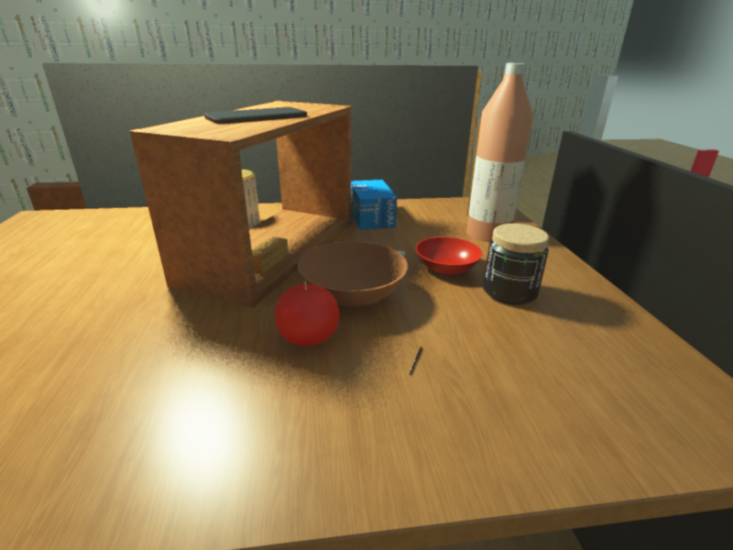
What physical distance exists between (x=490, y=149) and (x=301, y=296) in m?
0.46

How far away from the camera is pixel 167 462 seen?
39.5 cm

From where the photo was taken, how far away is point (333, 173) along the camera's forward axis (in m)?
0.86

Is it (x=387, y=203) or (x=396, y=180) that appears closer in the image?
(x=387, y=203)

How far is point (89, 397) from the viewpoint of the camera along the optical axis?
0.47 meters

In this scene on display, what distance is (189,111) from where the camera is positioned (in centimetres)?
117.8

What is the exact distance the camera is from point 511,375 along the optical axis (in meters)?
0.50

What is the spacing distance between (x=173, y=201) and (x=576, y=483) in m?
0.57

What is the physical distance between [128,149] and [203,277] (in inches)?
31.18

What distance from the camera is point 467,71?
122.2 centimetres

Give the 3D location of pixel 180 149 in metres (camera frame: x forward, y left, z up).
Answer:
(0.547, 0.235, 0.158)

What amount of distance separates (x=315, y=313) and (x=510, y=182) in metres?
0.47

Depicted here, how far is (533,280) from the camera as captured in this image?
2.027 ft

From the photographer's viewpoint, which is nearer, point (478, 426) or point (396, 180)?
point (478, 426)

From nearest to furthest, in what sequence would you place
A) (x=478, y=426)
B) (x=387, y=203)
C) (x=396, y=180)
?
1. (x=478, y=426)
2. (x=387, y=203)
3. (x=396, y=180)

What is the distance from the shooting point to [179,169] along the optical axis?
22.12 inches

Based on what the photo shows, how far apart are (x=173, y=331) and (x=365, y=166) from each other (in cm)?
88.0

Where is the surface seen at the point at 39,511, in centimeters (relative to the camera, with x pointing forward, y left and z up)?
(35.3, 26.7, -19.4)

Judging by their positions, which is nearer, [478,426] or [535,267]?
[478,426]

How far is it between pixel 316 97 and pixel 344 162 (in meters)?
0.46

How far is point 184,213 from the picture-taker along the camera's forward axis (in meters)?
0.59

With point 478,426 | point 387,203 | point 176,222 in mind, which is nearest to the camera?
point 478,426

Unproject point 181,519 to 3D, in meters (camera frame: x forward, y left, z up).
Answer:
(0.349, 0.149, -0.197)
